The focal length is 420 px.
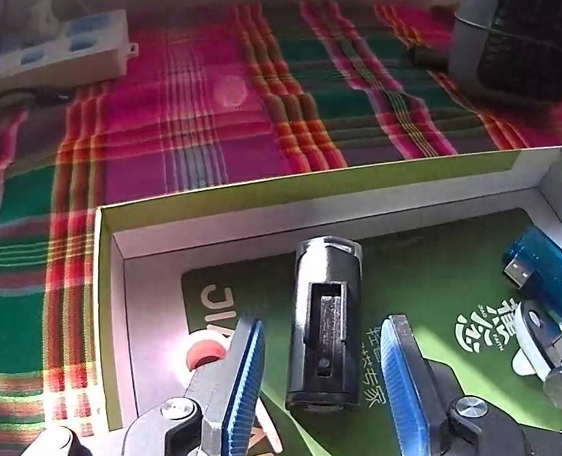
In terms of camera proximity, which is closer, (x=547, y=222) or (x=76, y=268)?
(x=76, y=268)

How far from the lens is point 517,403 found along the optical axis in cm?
14.2

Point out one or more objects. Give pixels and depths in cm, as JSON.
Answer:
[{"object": "remote", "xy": [535, 326], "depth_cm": 14.0}, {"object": "shallow white box", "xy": [321, 204], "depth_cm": 18.0}]

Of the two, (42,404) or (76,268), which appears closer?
(42,404)

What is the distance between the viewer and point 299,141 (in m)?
0.23

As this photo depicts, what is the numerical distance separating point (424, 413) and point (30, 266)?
6.94 inches

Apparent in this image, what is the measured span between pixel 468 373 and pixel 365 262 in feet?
0.22

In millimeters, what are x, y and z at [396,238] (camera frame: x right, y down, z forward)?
(54, 5, 191)

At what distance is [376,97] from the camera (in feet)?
0.87

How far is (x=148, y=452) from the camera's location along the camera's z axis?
6.9 centimetres

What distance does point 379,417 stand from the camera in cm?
14.0

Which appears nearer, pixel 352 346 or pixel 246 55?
pixel 352 346

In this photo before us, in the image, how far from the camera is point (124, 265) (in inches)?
6.82

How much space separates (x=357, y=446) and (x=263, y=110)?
19.2cm

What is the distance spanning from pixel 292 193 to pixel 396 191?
0.05 metres

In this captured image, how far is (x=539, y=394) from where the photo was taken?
0.14 metres

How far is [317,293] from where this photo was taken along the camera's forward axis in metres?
0.15

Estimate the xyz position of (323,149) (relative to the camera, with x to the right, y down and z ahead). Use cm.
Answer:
(2.4, -4.4, 23.2)
